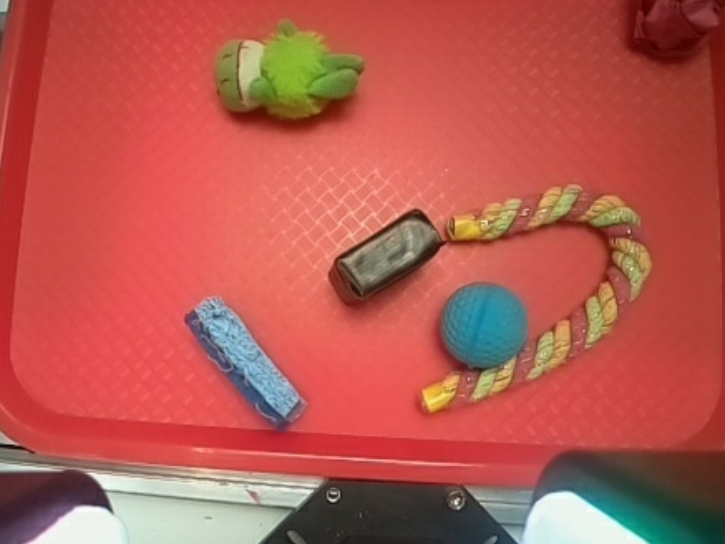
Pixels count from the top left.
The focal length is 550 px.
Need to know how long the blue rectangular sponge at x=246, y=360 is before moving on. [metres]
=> 0.071 metres
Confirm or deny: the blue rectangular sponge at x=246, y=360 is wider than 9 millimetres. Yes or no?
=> Yes
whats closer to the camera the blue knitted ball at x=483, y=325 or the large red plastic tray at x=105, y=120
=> The blue knitted ball
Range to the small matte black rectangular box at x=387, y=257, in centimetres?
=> 24.5 centimetres
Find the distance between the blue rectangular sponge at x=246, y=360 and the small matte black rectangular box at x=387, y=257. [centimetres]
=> 8.2 centimetres
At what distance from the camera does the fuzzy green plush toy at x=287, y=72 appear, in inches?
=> 10.4 inches
